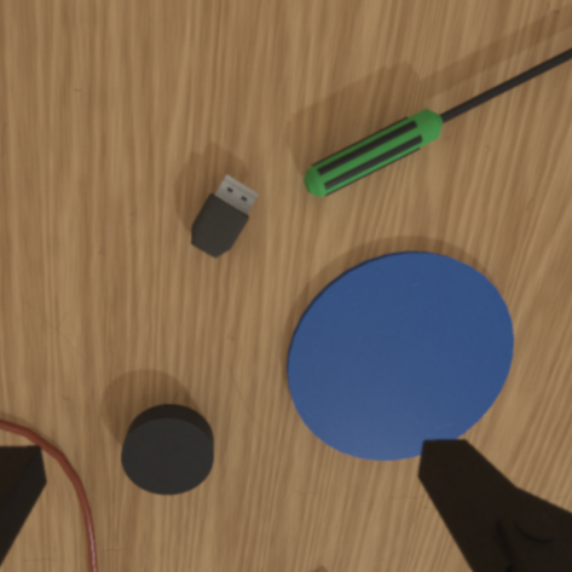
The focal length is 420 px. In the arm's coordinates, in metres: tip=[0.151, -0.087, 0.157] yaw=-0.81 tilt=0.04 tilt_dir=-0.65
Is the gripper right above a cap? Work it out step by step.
Cap: at (168, 450)
Where the gripper would land: (222, 297)
Error right in the image ≈ -0.025 m
Error up in the image ≈ -0.066 m
Image right, in the arm's axes = (cos(yaw), sin(yaw)) = (cos(-0.81), sin(-0.81)) = (0.689, -0.724)
Image up, in the arm's axes = (-sin(yaw), cos(yaw)) = (0.724, 0.689)
Move = error right * image right + error up * image up = -0.025 * (0.689, -0.724) + (-0.066) * (0.724, 0.689) = (-0.065, -0.027) m
Goal = tip + move = (0.151, -0.087) + (-0.065, -0.027) = (0.086, -0.114) m
Length of the move = sqrt((-0.065)^2 + (-0.027)^2) = 0.070 m
Lined up (within 0.02 m)? 0.070 >= 0.02, so no
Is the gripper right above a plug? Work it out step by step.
Plug: at (223, 217)
Where the gripper would land: (222, 297)
Error right in the image ≈ 0.001 m
Error up in the image ≈ 0.035 m
Image right, in the arm's axes = (cos(yaw), sin(yaw)) = (cos(-0.81), sin(-0.81)) = (0.689, -0.724)
Image up, in the arm's axes = (-sin(yaw), cos(yaw)) = (0.724, 0.689)
Move = error right * image right + error up * image up = 0.001 * (0.689, -0.724) + 0.035 * (0.724, 0.689) = (0.026, 0.023) m
Goal = tip + move = (0.151, -0.087) + (0.026, 0.023) = (0.177, -0.064) m
Length of the move = sqrt(0.026^2 + 0.023^2) = 0.035 m
Lined up (within 0.02 m)? 0.035 >= 0.02, so no
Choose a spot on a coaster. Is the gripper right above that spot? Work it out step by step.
Coaster: at (399, 354)
Where the gripper would land: (222, 297)
Error right in the image ≈ 0.078 m
Error up in the image ≈ -0.027 m
Image right, in the arm's axes = (cos(yaw), sin(yaw)) = (cos(-0.81), sin(-0.81)) = (0.689, -0.724)
Image up, in the arm's axes = (-sin(yaw), cos(yaw)) = (0.724, 0.689)
Move = error right * image right + error up * image up = 0.078 * (0.689, -0.724) + (-0.027) * (0.724, 0.689) = (0.034, -0.075) m
Goal = tip + move = (0.151, -0.087) + (0.034, -0.075) = (0.185, -0.162) m
Length of the move = sqrt(0.034^2 + (-0.075)^2) = 0.082 m
Lined up (within 0.02 m)? 0.082 >= 0.02, so no
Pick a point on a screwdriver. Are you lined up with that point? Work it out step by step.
Screwdriver: at (412, 133)
Where the gripper would land: (222, 297)
Error right in the image ≈ 0.068 m
Error up in the image ≈ 0.065 m
Image right, in the arm's axes = (cos(yaw), sin(yaw)) = (cos(-0.81), sin(-0.81)) = (0.689, -0.724)
Image up, in the arm's axes = (-sin(yaw), cos(yaw)) = (0.724, 0.689)
Move = error right * image right + error up * image up = 0.068 * (0.689, -0.724) + 0.065 * (0.724, 0.689) = (0.094, -0.004) m
Goal = tip + move = (0.151, -0.087) + (0.094, -0.004) = (0.245, -0.091) m
Length of the move = sqrt(0.094^2 + (-0.004)^2) = 0.094 m
Lined up (within 0.02 m)? 0.094 >= 0.02, so no
